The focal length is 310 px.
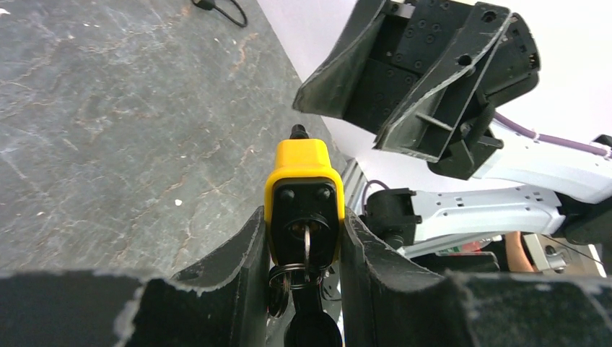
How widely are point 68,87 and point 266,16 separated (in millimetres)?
523

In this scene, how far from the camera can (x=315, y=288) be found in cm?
11.8

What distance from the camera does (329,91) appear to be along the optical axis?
200mm

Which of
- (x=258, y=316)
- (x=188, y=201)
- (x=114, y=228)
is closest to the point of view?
(x=258, y=316)

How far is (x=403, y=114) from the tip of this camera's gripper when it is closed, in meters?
0.070

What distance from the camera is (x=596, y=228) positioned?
401 mm

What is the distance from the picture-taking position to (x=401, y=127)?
16.5 centimetres

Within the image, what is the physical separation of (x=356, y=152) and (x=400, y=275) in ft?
2.401

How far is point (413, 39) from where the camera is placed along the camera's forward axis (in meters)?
0.218

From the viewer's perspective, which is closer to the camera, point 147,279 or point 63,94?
point 147,279

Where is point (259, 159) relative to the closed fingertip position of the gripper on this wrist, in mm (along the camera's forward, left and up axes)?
(307, 73, 41)

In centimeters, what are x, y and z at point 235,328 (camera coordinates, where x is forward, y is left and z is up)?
(7.1, 1.7, -3.5)

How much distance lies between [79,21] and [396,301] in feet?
1.244

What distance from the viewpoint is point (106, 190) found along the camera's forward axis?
0.852 feet

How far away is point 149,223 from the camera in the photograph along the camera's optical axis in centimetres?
28.0

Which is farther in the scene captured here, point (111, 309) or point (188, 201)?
point (188, 201)

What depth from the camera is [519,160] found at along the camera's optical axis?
34.9cm

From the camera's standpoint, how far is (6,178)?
209 mm

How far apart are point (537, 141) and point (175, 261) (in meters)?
0.407

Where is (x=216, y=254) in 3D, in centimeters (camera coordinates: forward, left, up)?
(8.9, 2.7, -2.3)

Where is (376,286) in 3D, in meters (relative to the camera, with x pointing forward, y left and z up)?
(0.068, -0.014, -0.024)

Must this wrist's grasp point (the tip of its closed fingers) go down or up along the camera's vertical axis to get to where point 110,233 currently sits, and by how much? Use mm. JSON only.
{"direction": "down", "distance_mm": 29}

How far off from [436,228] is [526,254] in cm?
59.5

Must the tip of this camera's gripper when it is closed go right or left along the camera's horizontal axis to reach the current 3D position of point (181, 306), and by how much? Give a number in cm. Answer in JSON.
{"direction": "left", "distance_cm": 1.6}

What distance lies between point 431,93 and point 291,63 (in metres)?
0.567

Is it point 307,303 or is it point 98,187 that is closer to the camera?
point 307,303

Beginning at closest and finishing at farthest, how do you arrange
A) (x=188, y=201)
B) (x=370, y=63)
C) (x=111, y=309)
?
(x=111, y=309) → (x=370, y=63) → (x=188, y=201)
